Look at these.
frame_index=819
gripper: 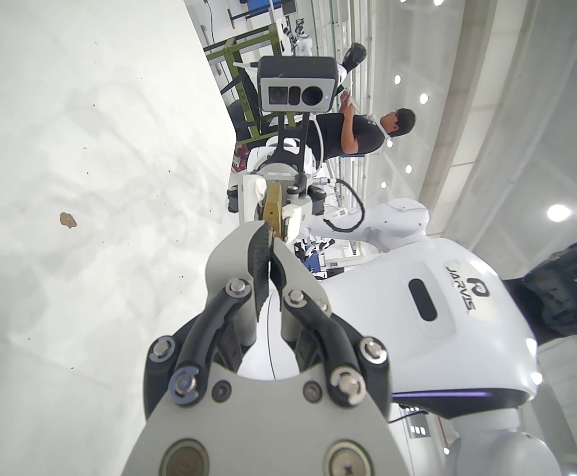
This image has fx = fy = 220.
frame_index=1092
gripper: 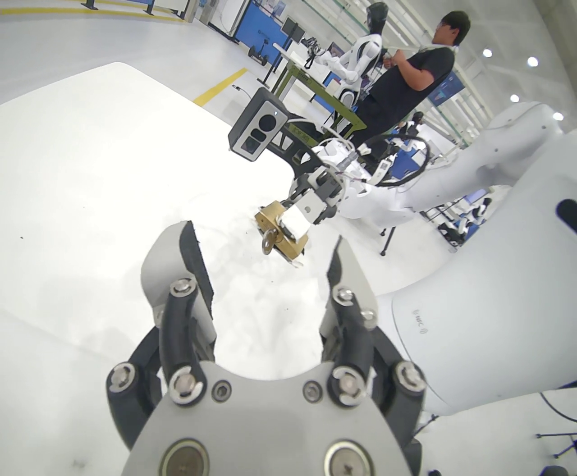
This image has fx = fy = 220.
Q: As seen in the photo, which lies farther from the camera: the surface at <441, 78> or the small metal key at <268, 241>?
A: The surface at <441, 78>.
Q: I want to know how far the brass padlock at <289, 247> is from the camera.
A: 0.165 m.
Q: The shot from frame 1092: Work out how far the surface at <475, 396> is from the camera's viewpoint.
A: 0.278 m.
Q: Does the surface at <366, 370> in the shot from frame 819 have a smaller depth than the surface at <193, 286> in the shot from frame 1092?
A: Yes.
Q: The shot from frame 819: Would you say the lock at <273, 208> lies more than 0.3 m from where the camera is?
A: No.
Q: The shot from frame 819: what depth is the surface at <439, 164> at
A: 3.820 m.
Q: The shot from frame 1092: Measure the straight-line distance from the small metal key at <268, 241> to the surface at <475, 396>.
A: 0.383 m.
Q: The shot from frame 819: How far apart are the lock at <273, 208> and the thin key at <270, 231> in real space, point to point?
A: 0.033 m.
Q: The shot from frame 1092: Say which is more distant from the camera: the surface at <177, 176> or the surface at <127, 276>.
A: The surface at <177, 176>.
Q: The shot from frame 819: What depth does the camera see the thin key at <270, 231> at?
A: 0.123 m.
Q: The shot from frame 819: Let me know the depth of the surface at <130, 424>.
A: 0.188 m.
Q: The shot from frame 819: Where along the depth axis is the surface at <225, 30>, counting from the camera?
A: 2.962 m.
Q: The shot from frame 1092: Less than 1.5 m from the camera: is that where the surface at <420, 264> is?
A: No.
